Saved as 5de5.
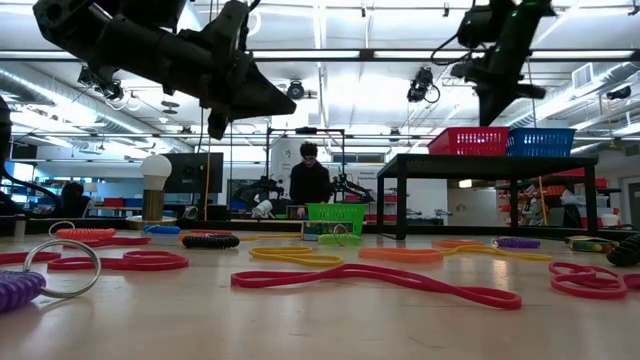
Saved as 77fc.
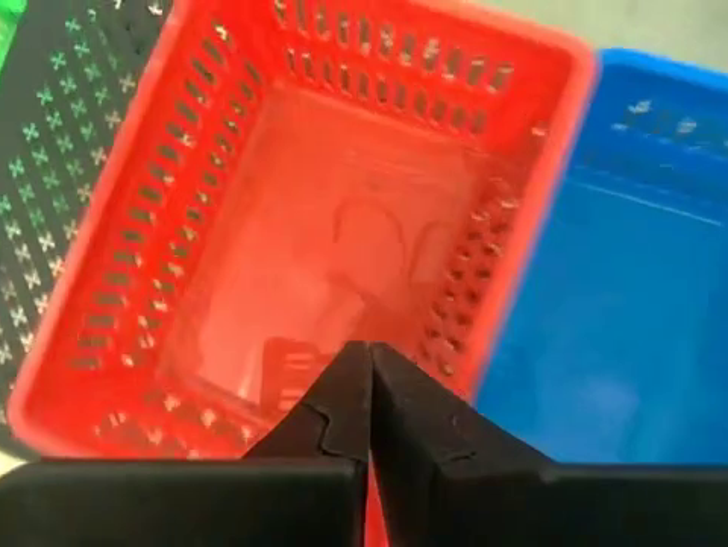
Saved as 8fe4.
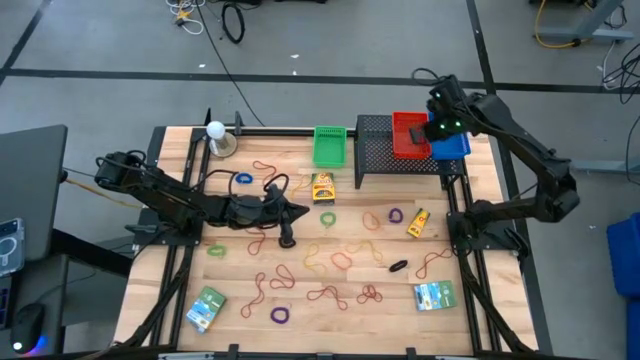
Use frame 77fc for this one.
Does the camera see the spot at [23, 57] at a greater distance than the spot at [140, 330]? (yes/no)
yes
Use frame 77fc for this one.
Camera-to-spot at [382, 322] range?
7 inches
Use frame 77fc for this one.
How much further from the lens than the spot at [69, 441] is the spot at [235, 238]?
2 inches
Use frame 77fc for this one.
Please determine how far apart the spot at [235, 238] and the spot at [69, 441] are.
3 inches
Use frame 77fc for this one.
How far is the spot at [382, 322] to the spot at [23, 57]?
7 inches
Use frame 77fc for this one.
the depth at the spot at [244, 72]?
7 inches
